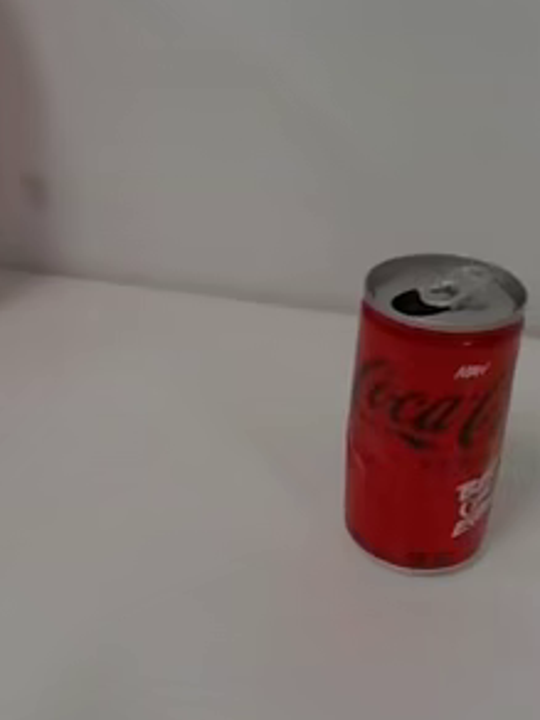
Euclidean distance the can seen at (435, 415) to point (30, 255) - 31.2 centimetres
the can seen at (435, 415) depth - 30.8 centimetres
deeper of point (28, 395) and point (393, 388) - point (28, 395)
